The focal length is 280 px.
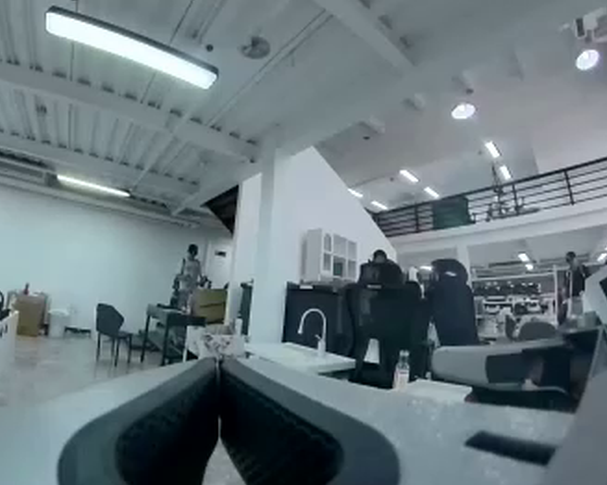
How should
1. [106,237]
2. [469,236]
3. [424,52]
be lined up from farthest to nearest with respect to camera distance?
[469,236] → [106,237] → [424,52]

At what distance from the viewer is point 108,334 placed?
2.69m

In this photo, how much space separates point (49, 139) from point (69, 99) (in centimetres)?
151.8

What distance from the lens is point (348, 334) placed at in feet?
6.76

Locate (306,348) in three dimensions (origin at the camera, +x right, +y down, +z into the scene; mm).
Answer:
(46, 818, 2154)

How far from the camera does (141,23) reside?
51.59 inches

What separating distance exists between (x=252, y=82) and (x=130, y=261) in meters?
3.82

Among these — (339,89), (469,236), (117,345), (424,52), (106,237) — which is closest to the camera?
(424,52)

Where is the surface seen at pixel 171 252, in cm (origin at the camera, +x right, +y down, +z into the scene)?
(-244.2, 21.8, 481.6)

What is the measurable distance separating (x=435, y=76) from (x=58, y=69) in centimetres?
293.9

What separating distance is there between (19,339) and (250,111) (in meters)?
4.17

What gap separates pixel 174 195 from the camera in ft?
13.03

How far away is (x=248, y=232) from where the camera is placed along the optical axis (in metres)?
3.35

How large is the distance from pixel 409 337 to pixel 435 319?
221 mm

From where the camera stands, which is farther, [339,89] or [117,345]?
[117,345]

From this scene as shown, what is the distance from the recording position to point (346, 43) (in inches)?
68.10

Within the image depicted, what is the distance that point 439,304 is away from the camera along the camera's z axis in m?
1.66

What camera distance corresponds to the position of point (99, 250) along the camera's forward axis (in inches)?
152.37

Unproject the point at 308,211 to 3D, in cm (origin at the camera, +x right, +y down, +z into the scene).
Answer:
(7.1, -42.1, 394.1)

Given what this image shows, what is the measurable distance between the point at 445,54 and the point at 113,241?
5.01 m

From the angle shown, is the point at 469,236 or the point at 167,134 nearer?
the point at 167,134

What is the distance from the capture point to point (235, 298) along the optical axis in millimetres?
3110

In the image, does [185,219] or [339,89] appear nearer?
[339,89]
